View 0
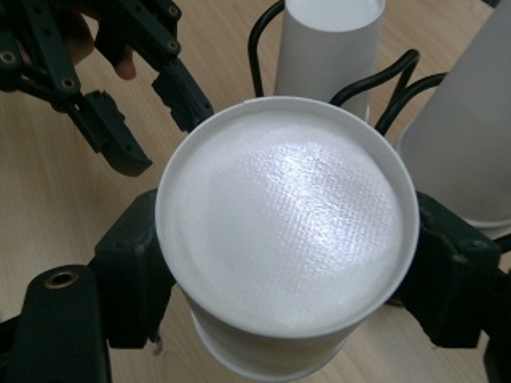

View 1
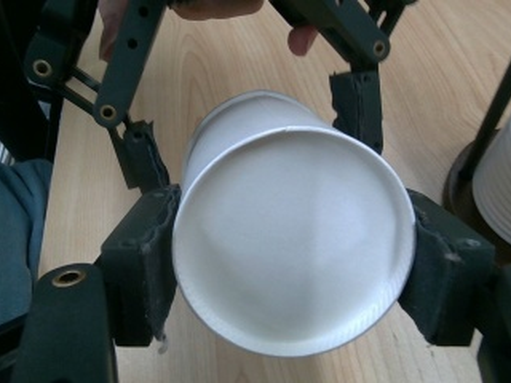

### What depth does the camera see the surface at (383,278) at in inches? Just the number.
3.2

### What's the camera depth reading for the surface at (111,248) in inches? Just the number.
2.6

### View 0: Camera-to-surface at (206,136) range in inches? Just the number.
3.3

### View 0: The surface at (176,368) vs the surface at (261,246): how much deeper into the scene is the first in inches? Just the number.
6.7

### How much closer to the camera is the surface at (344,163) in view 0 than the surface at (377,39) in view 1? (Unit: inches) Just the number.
1.8

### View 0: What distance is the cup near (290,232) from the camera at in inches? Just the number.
2.9

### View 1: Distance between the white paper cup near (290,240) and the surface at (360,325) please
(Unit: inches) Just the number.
1.0

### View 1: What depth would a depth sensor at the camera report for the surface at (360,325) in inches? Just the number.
3.2

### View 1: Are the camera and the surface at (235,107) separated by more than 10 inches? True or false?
False

